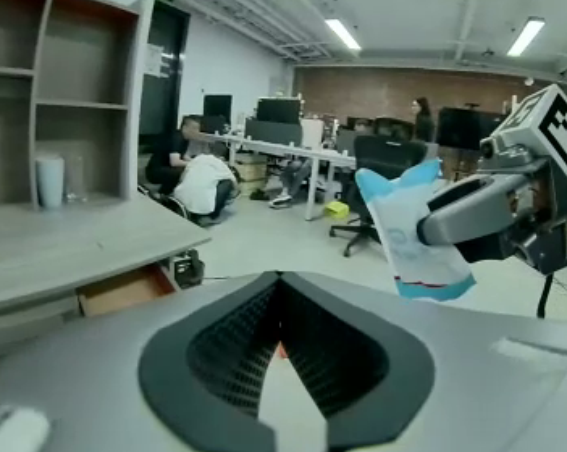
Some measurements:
Estimate the camera's range to the surface at <79, 288>. Answer: About 0.39 metres from the camera.
what is distance between the surface at <420, 70> and the surface at <113, 79> Answer: Estimated: 4.99 metres.
How far is the surface at <204, 171> from where the picture was taken? Answer: The surface at <204, 171> sits about 2.13 metres away.
